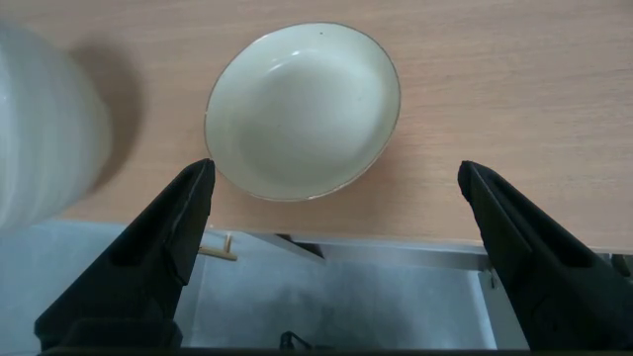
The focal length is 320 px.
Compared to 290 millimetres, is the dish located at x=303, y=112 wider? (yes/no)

No.

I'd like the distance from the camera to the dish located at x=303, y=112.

253 millimetres.

